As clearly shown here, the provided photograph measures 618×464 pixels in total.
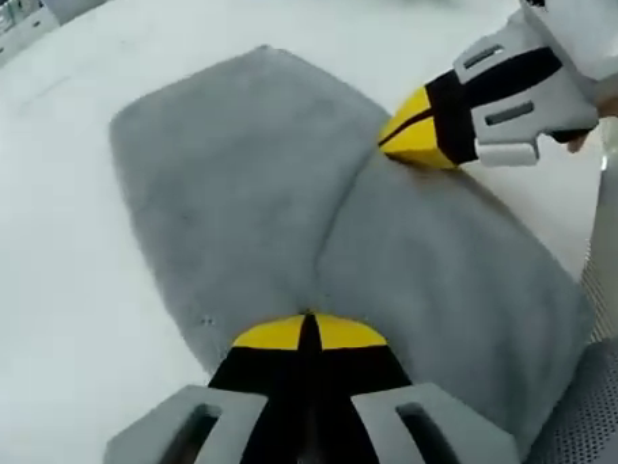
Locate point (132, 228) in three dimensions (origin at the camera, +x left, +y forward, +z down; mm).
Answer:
(106, 151, 1)

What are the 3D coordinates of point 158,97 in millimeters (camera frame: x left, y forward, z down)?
(132, 206, -114)

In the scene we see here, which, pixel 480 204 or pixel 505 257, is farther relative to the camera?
pixel 480 204

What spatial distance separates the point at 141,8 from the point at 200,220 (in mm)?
634

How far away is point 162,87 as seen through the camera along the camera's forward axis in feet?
0.700

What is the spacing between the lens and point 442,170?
165 millimetres

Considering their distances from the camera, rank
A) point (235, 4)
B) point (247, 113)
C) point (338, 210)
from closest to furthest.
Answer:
point (338, 210)
point (247, 113)
point (235, 4)

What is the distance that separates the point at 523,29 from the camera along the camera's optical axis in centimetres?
8.6

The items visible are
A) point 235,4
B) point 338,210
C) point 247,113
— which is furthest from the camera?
point 235,4

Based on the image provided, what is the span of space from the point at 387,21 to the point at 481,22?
0.858 feet

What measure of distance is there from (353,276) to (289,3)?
0.450 metres

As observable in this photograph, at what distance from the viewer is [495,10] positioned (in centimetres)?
47.8

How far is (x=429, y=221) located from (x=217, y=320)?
0.383 feet

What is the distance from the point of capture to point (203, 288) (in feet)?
0.421

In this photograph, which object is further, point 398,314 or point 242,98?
point 242,98

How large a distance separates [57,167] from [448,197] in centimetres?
30.9

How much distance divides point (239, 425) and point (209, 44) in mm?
368

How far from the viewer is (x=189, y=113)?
19.1cm

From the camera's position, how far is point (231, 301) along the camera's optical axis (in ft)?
0.411

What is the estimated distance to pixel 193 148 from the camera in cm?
17.2

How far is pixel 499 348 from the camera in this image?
107 mm

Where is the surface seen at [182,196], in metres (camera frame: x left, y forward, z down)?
(0.072, 0.154, -0.019)
